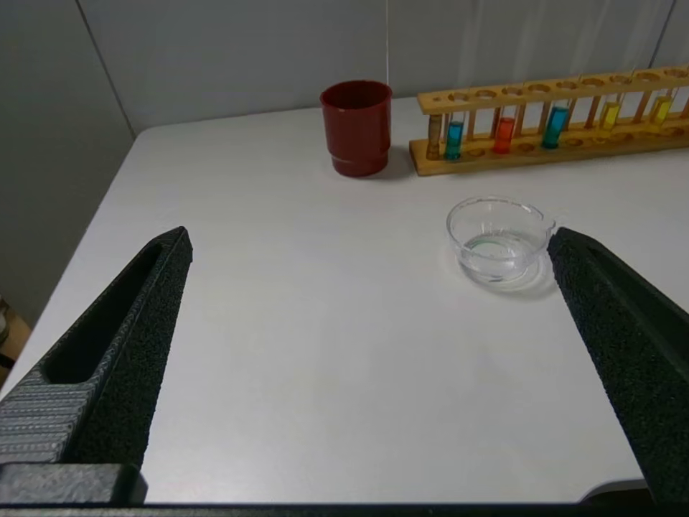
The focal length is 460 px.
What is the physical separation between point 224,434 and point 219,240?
224 millimetres

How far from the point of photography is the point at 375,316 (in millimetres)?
399

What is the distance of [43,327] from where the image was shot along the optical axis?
0.424 m

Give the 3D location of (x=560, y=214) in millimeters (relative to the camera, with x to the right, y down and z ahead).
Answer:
(219, -45, 472)

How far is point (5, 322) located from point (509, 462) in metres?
1.551

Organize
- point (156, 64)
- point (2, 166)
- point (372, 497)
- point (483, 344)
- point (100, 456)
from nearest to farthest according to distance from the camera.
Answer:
1. point (100, 456)
2. point (372, 497)
3. point (483, 344)
4. point (156, 64)
5. point (2, 166)

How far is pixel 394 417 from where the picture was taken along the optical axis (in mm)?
329

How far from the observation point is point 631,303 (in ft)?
0.309

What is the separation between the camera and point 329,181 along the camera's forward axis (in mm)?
553

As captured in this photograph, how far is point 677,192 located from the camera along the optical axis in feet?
1.587

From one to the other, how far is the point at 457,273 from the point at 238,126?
419 millimetres

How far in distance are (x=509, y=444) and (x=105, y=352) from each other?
11.51 inches

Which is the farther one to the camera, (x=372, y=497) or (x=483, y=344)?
(x=483, y=344)

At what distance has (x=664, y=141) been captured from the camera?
20.94 inches

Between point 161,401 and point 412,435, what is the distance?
0.629 feet

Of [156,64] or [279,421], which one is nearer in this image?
[279,421]

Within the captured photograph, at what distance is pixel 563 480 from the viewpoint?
288 mm

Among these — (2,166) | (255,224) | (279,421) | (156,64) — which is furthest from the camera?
(2,166)

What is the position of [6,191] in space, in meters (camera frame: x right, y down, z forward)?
(-0.600, -0.119, 0.799)

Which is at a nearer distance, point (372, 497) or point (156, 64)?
point (372, 497)

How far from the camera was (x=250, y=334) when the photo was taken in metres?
0.396

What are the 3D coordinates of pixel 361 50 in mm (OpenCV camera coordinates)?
(24, -300, 665)

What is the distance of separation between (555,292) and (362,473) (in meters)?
0.225
